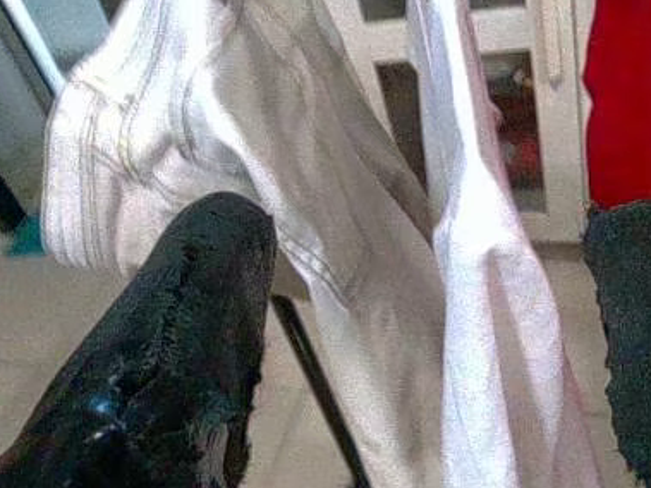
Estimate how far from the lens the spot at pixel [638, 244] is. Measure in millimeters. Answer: I'd say 83 mm.
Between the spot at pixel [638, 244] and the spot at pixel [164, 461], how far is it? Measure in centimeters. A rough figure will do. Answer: Around 6 cm.
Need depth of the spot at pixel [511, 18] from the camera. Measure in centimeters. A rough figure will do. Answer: Somewhere near 92 cm.
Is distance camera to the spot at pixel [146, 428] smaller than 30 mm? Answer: no
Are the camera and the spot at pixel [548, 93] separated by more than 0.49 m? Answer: yes
